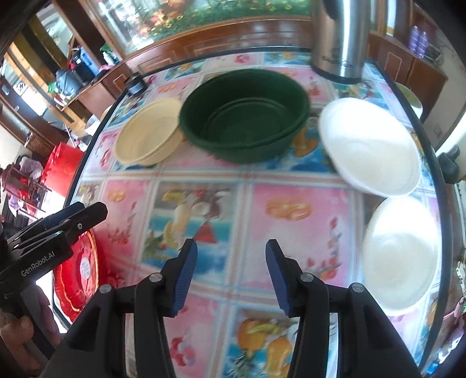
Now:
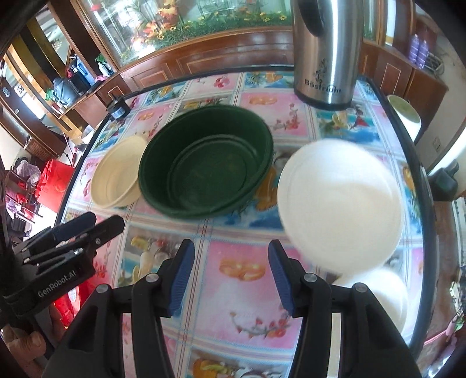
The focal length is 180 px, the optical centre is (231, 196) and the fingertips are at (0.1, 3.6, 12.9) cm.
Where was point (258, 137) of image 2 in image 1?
[291, 95]
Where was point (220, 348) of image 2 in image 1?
[272, 301]
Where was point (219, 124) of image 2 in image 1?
[252, 87]
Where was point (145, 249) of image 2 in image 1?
[180, 202]
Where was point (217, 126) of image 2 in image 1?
[250, 89]
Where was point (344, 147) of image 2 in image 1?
[367, 105]
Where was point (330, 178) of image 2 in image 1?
[355, 132]
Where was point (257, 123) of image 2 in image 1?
[290, 83]
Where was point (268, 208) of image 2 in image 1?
[305, 154]
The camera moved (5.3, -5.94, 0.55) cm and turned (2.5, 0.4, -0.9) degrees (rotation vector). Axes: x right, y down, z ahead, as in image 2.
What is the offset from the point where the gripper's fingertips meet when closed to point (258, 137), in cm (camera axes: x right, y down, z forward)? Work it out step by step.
Same point in image 1: (291, 95)
Lens distortion: too large to triangulate
Depth by eye ≈ 22.1 cm
Right of the camera ≈ 3.4 cm
Down from the camera ≈ -7.7 cm
From the fingertips = (right, down, depth) - fingertips = (3.4, -7.7, 22.1) - (0.1, 3.6, 12.9) = (3.3, -11.3, 9.2) cm
Would closing now pinch that exact spot? no
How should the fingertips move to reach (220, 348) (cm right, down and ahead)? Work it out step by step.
Same point in image 1: (272, 301)
Lens distortion: too large to triangulate
Depth by eye ≈ 15.7 cm
Right of the camera ≈ -1.3 cm
Down from the camera ≈ 18.2 cm
From the fingertips = (right, down, depth) - fingertips = (-1.3, 18.2, 15.7) - (0.1, 3.6, 12.9) = (-1.4, 14.6, 2.8) cm
Would closing now pinch that exact spot? no
